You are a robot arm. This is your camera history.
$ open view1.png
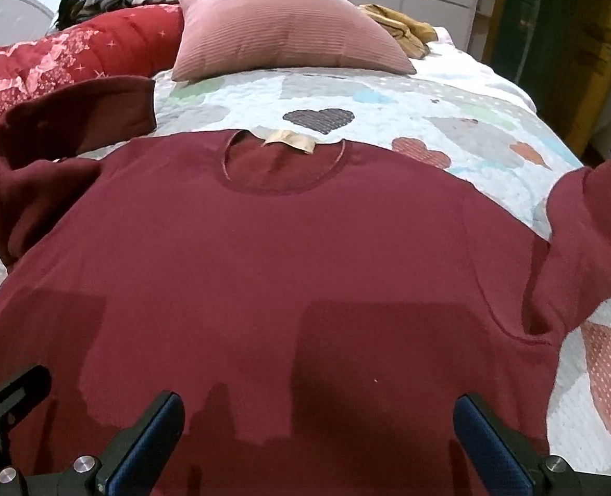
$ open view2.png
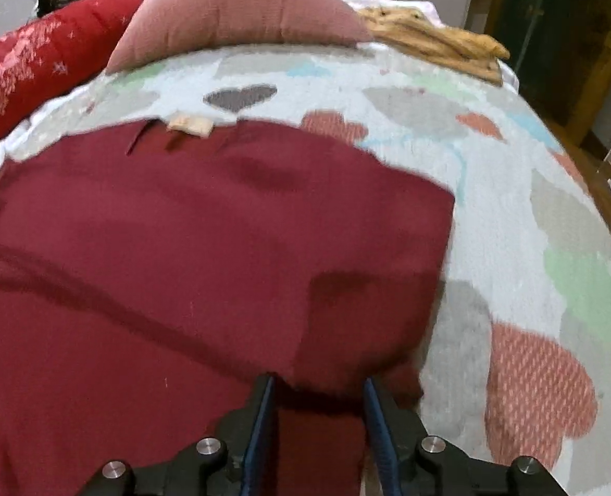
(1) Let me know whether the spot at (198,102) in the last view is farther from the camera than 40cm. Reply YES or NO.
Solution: NO
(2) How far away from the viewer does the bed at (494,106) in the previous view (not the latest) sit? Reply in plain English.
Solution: In camera coordinates, the bed at (494,106) in the previous view (not the latest) has a depth of 40.8cm.
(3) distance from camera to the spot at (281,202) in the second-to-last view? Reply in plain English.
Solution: From where the picture was taken, the spot at (281,202) in the second-to-last view is about 20.7cm away.
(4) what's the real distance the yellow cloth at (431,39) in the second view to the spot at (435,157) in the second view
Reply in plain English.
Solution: distance from the yellow cloth at (431,39) in the second view to the spot at (435,157) in the second view is roughly 38.1cm
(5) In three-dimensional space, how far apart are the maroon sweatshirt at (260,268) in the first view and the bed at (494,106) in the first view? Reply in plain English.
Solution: As the crow flies, the maroon sweatshirt at (260,268) in the first view to the bed at (494,106) in the first view is 46.4cm.
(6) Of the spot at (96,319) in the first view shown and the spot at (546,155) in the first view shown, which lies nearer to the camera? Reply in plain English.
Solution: Of the spot at (96,319) in the first view shown and the spot at (546,155) in the first view shown, the shallower in depth is the spot at (96,319) in the first view shown.
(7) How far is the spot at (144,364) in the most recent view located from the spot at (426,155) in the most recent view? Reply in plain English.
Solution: The real-world distance between the spot at (144,364) in the most recent view and the spot at (426,155) in the most recent view is approximately 25.1cm.
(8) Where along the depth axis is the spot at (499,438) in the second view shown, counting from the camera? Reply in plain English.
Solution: The image puts the spot at (499,438) in the second view shown at a depth of 11.3cm.
